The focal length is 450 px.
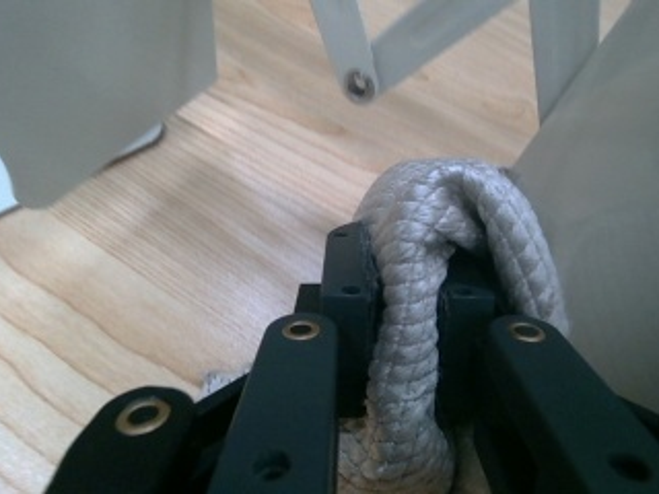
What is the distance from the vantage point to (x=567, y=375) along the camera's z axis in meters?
0.061

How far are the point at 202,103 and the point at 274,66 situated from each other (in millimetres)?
39

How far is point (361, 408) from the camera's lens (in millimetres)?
82

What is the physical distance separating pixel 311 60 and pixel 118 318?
0.457ft

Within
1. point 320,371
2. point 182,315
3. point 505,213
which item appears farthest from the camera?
point 182,315

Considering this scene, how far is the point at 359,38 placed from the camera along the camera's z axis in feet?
0.362

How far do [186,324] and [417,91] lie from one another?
144mm

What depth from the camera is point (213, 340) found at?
0.434 ft

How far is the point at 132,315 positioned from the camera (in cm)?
13.3

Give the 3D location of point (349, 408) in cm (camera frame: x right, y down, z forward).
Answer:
(0.4, 3.0, 8.2)

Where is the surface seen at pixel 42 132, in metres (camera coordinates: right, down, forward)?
(-0.070, -0.028, 0.112)

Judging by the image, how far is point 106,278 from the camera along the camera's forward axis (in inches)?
5.45

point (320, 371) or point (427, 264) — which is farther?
point (427, 264)

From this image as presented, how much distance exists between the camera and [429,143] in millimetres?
188

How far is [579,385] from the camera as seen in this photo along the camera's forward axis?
0.059 m

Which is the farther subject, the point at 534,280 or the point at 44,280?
the point at 44,280

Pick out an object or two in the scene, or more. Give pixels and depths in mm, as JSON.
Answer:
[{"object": "cloth", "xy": [404, 328], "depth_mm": 80}]

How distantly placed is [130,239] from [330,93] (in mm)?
103
